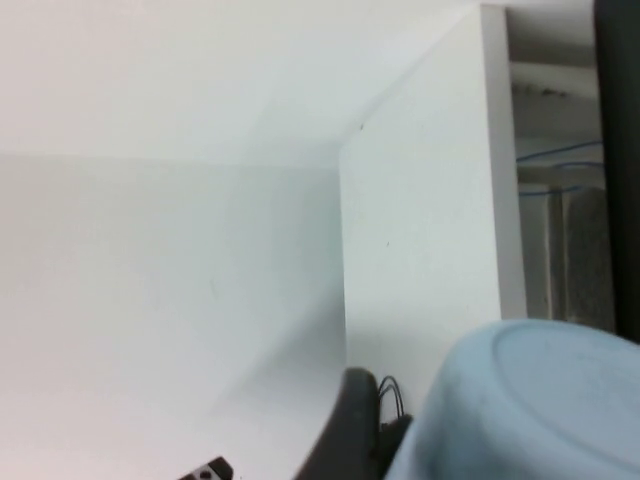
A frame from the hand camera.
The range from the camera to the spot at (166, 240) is 45 inches.
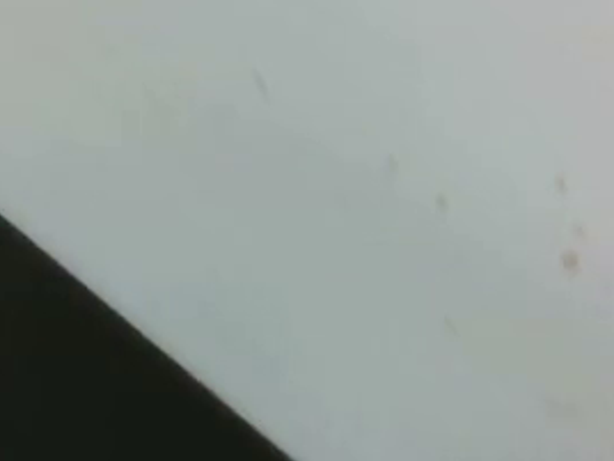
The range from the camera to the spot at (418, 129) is 15 inches.
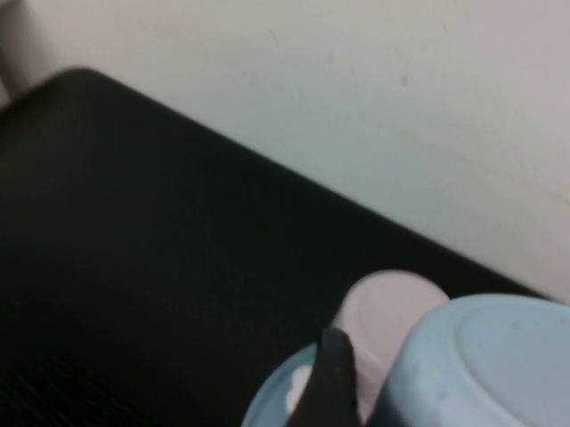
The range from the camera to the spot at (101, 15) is 21 inches.
